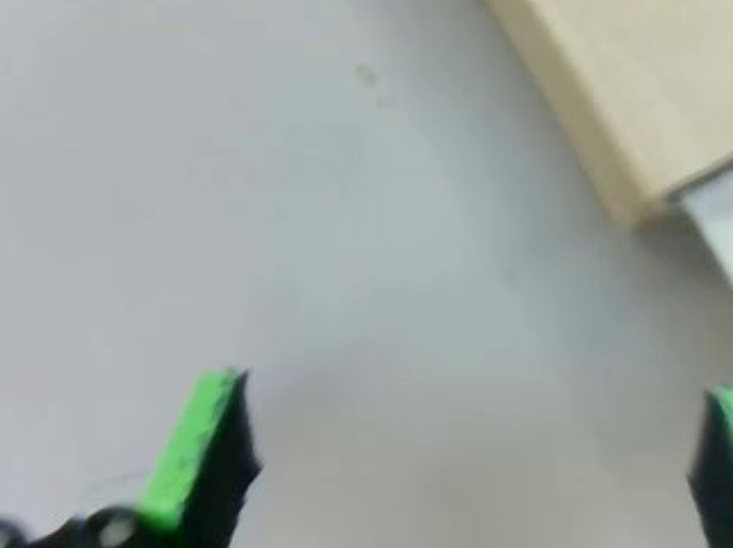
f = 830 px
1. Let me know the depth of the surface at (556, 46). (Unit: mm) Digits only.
187
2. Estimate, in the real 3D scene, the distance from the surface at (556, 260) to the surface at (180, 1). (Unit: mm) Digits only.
180
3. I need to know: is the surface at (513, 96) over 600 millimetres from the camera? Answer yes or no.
No
